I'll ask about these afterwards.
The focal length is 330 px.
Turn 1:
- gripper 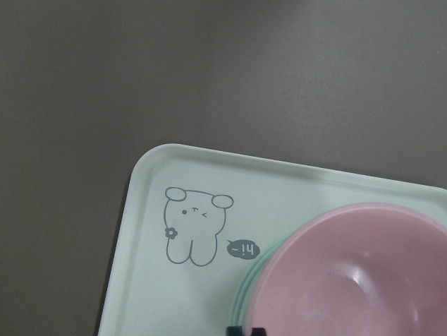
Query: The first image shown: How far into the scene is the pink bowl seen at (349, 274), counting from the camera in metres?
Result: roughly 0.220 m
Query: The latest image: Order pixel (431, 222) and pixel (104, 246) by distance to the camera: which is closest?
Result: pixel (431, 222)
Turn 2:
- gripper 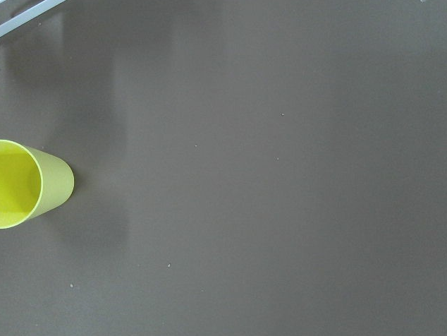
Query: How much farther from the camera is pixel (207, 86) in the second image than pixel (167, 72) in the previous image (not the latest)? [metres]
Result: 0.051 m
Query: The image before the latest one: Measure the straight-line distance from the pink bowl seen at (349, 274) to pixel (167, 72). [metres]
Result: roughly 0.231 m
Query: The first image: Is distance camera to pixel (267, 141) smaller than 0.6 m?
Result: yes
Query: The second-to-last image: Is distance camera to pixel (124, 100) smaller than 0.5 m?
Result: yes
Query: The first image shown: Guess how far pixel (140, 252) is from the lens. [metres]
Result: roughly 0.273 m
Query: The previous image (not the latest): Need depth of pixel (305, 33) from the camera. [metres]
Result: roughly 0.333 m
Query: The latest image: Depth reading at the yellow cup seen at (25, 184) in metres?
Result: roughly 0.347 m
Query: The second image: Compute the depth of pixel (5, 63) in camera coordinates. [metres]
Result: roughly 0.361 m
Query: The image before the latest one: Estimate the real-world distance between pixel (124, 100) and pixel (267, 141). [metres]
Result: roughly 0.136 m
